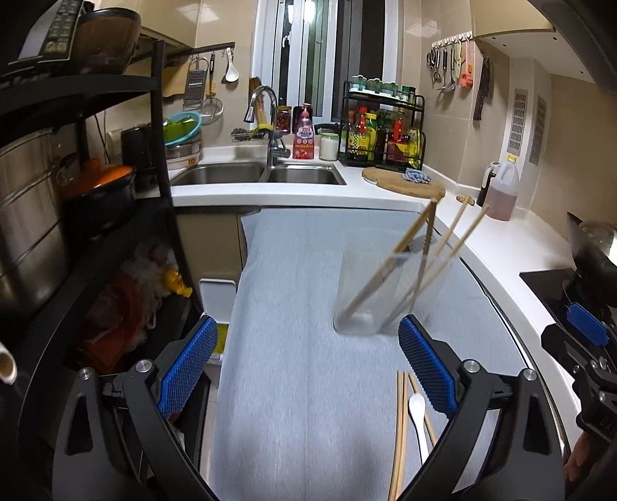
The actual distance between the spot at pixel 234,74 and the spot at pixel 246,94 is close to 0.13 m.
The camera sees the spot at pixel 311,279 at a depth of 0.44 m.
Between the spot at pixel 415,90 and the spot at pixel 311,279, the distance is 1.18 m.
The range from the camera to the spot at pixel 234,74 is 0.89 m.
